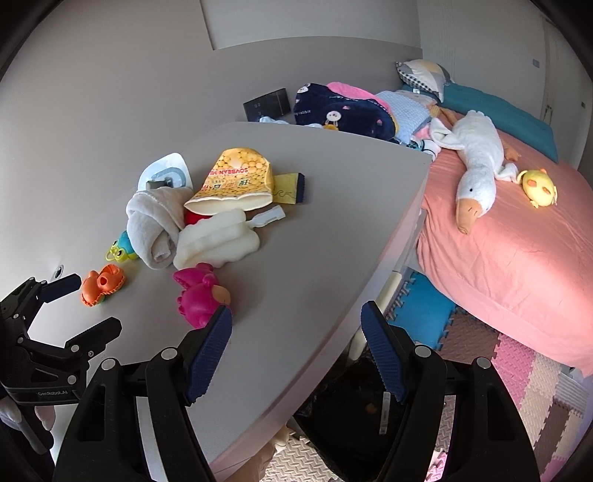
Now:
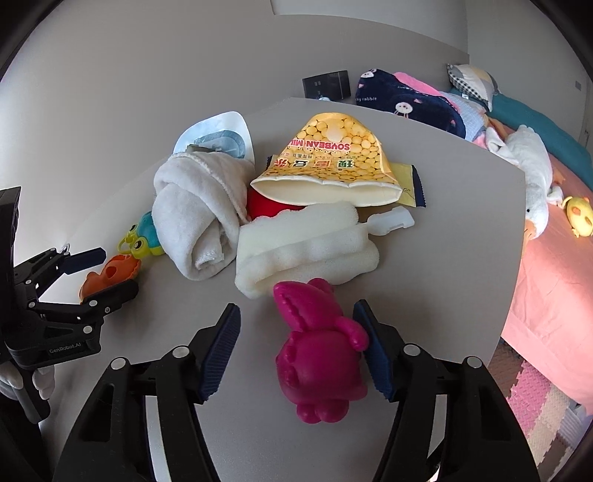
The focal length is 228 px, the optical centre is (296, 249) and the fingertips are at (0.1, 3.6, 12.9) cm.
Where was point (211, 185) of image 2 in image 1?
[158, 209]
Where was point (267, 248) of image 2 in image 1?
[189, 242]
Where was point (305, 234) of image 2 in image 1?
[208, 232]
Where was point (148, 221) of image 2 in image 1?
[124, 237]
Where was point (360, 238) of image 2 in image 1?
[238, 230]
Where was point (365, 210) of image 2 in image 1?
[251, 212]
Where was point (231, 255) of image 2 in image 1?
[175, 250]
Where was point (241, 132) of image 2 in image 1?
[181, 168]
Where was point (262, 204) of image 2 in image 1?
[192, 217]
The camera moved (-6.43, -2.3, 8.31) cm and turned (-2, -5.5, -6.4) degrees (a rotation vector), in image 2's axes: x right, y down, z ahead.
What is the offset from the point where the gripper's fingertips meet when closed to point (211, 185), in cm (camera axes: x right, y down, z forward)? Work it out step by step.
Match in image 1: (158, 209)
Lens distortion: too large to triangulate
Estimated depth ≈ 12.7 cm
Right of the camera ≈ -5.1 cm
Down from the camera ≈ -3.8 cm
From the fingertips = (right, down, depth) - fingertips = (-5.1, -3.8, 12.7) - (0.1, 3.6, 12.9) = (-5.2, -7.4, -0.2) cm
Between the fingers? no
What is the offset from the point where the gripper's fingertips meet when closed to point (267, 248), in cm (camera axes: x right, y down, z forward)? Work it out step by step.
Match in image 1: (189, 242)
Lens distortion: too large to triangulate
Estimated depth ≈ 12.7 cm
Right of the camera = (x - centre x) * depth / focal length = (267 - 296) * 12.7 / 228 = -1.6 cm
Down from the camera = (y - centre y) * depth / focal length = (248 - 249) * 12.7 / 228 = -0.1 cm
From the fingertips = (right, down, depth) - fingertips = (-1.6, -0.1, 12.7) - (0.1, 3.6, 12.9) = (-1.7, -3.7, -0.2) cm
Between the fingers? no
